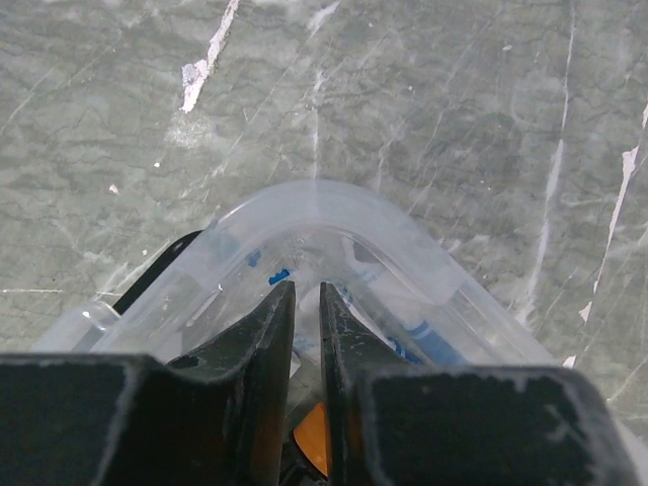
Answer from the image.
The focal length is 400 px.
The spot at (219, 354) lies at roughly 8 cm from the camera.
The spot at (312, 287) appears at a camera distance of 19 cm.
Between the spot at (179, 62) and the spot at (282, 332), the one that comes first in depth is the spot at (282, 332).
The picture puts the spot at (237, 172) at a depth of 19 cm.
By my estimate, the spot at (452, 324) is 19 cm from the camera.
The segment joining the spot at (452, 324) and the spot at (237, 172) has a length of 13 cm.
